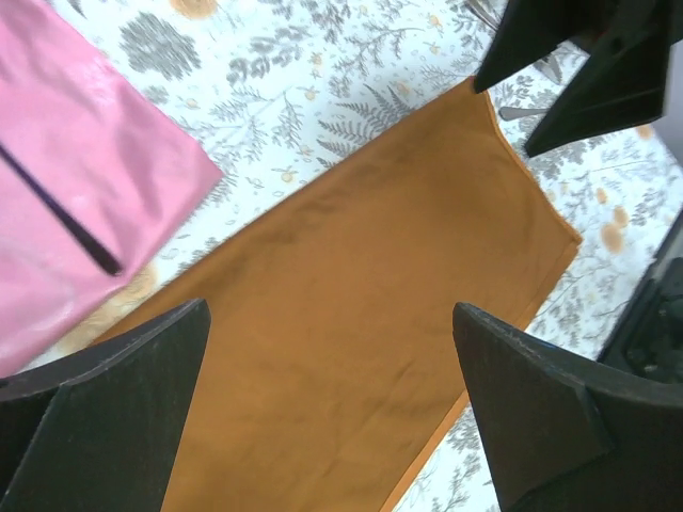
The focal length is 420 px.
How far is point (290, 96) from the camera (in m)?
0.38
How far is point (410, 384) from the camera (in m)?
0.35
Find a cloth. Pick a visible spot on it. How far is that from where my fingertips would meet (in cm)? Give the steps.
Where the fingertips would meet: pixel (329, 310), depth ≈ 14.9 cm
Cloth: pixel (328, 408), depth ≈ 32.1 cm
Forward = object depth - fingertip depth = 32.1 - 14.9 = 17.2 cm
Right of the fingertips ≈ -0.2 cm
Down from the fingertips ≈ 9.6 cm
Total distance = √(forward² + right² + down²) = √(17.2² + (-0.2)² + 9.6²) = 19.7 cm
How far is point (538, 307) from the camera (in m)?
0.43
